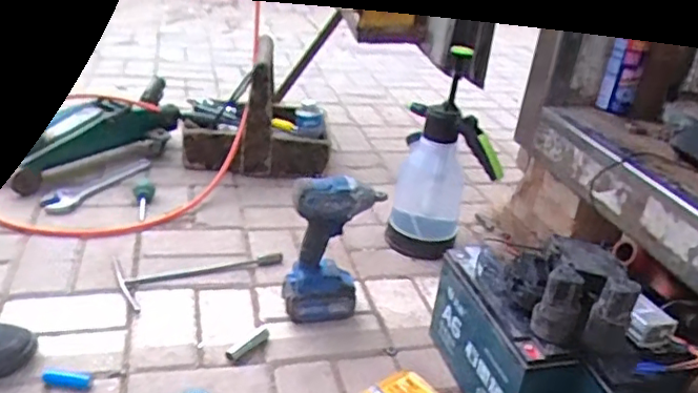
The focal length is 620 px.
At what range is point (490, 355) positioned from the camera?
0.831 metres

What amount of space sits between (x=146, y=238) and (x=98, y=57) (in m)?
1.152

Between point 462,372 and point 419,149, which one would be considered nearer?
point 462,372

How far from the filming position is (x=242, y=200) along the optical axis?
135.3 centimetres

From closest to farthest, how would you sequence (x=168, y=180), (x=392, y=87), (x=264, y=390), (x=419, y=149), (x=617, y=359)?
(x=617, y=359) < (x=264, y=390) < (x=419, y=149) < (x=168, y=180) < (x=392, y=87)

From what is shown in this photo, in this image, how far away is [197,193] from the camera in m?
1.327

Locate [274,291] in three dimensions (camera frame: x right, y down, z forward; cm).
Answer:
(-12.9, 16.6, 108.5)

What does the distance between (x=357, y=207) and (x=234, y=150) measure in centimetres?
55.2

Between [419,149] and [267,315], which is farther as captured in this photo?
[419,149]

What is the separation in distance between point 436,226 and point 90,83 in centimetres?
126.3

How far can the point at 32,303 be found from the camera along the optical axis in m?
0.988

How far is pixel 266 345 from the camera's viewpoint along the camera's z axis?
37.65 inches

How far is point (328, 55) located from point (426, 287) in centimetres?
173.5

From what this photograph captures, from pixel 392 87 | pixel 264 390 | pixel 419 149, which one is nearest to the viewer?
pixel 264 390

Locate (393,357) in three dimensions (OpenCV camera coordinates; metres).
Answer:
(0.069, 0.249, 0.961)

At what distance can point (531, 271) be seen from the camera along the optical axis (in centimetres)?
84.1

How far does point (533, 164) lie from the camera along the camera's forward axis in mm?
1219

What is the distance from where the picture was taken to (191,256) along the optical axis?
114.9 cm

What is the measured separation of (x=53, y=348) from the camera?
0.897 metres

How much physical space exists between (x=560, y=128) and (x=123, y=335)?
84.1 centimetres

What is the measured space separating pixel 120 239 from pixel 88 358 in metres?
0.308

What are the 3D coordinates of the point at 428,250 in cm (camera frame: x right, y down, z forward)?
(15.6, 10.6, 122.2)

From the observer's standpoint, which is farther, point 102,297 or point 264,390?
point 102,297
